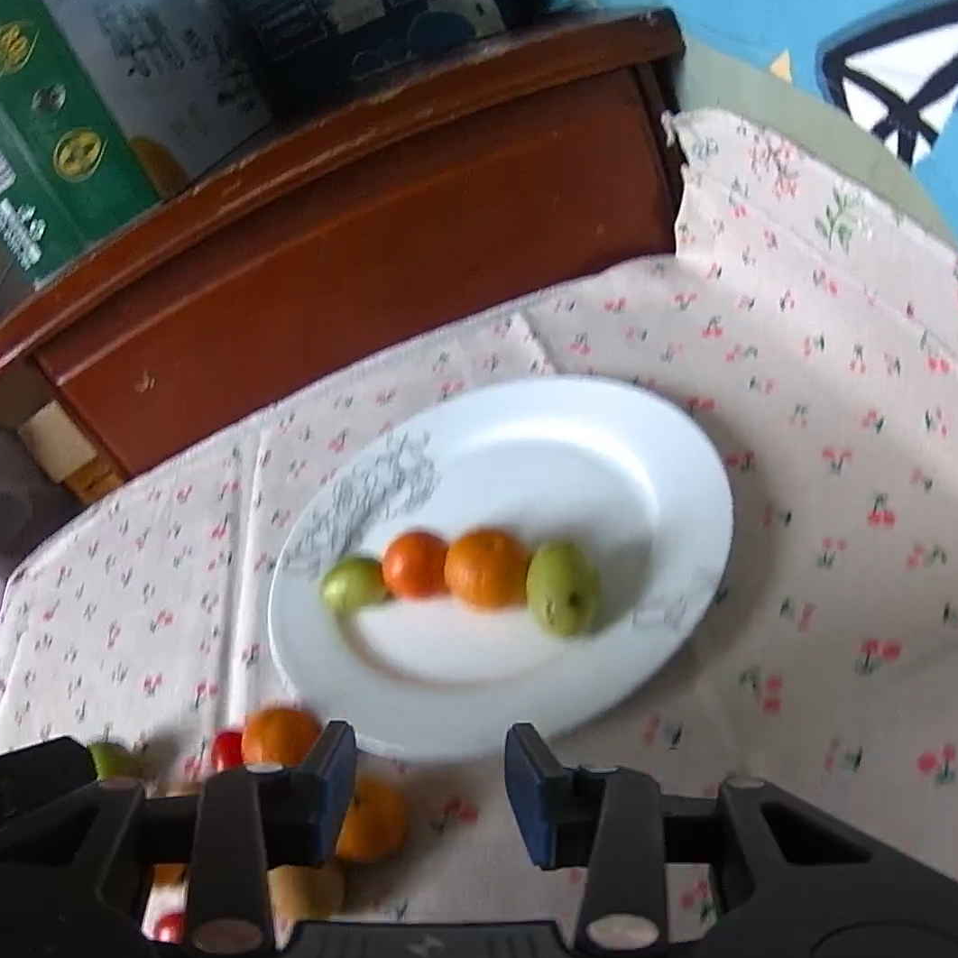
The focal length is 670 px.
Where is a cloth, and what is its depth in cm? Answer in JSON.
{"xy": [926, 640], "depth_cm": 18.0}
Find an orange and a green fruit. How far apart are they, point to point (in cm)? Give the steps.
Orange: pixel (485, 570), depth ≈ 25.0 cm
Green fruit: pixel (566, 586), depth ≈ 22.9 cm
Offset in the image plane ≈ 2.7 cm
Depth offset = 25.0 - 22.9 = 2.1 cm
Total distance = √(offset in the image plane² + depth offset²) = √(2.7² + 2.1²) = 3.4 cm
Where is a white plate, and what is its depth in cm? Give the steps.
Location: (601, 464)
Opposite edges: (296, 692), (710, 443)
Apparent span = √((710 - 296)² + (692 - 443)²) = 483 px
Real span ≈ 20.1 cm
Depth = focal length · real span / apparent span = 670 · 20.1 / 483 = 27.9 cm
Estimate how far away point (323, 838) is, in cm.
9.5
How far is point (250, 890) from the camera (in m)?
0.06
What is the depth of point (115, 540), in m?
0.45
